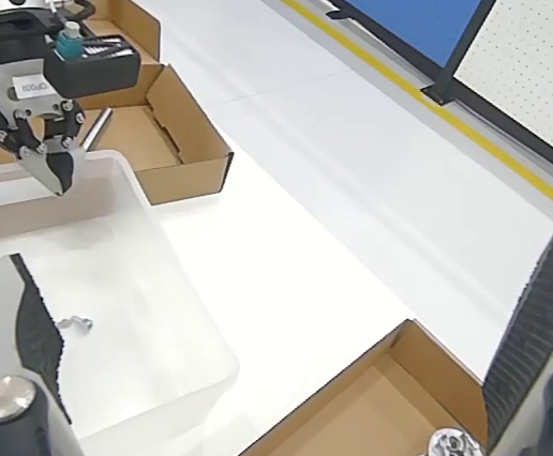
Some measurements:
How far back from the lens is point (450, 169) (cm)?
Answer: About 189.0 cm from the camera.
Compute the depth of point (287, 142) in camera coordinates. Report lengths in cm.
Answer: That's 176.4 cm.
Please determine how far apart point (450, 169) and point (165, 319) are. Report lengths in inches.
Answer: My estimate is 61.9 in.
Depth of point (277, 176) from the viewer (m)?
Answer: Estimated at 1.635 m.
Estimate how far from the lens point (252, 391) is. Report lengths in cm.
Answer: The camera is 52.0 cm from point (252, 391).
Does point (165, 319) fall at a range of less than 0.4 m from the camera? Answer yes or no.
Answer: no
